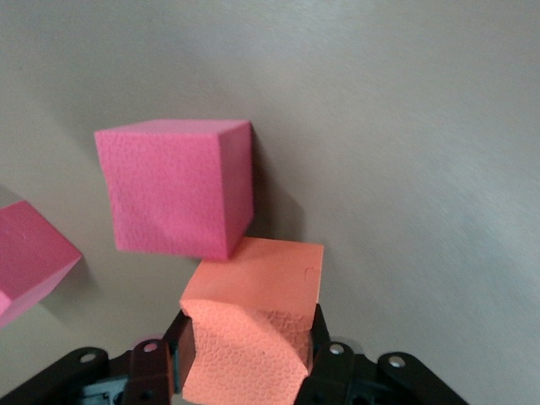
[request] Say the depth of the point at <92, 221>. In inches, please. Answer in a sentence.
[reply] Relative to the camera, the point at <92, 221> sits at a depth of 9.4 inches.
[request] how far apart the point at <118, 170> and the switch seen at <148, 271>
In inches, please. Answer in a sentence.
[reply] I'd need a view that shows the switch, and this one doesn't.
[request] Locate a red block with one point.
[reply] <176, 186>
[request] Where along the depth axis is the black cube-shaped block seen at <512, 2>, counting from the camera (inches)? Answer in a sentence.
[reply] I don't see the black cube-shaped block anywhere in the frame.
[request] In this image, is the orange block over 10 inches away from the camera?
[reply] no
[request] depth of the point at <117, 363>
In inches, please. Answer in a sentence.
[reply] The distance between the lens and the point at <117, 363> is 4.5 inches.
